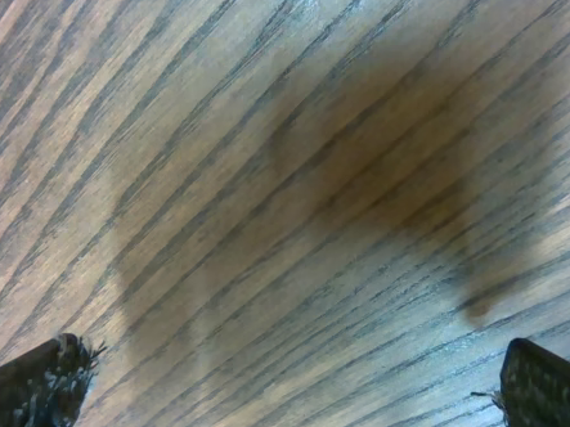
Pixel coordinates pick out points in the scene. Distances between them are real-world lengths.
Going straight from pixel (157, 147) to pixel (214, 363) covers 6.7 cm.
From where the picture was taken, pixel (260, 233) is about 11.2 cm away.
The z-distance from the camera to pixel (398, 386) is 11.9 cm.
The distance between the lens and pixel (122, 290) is 12.6 cm.
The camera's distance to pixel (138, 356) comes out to 13.3 cm.
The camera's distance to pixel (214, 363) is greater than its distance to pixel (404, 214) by 2.5 cm.
